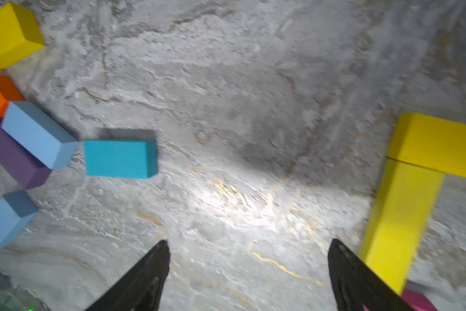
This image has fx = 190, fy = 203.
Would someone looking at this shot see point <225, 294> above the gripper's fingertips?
No

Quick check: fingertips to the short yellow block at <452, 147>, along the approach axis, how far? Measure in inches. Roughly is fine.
2 in

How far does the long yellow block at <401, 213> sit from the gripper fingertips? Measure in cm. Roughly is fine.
11 cm

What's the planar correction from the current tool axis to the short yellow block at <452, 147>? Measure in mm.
Right by 129 mm, then up by 34 mm

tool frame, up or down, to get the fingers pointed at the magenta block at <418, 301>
Down

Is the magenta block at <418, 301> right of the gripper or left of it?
Right

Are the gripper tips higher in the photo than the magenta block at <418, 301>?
Yes

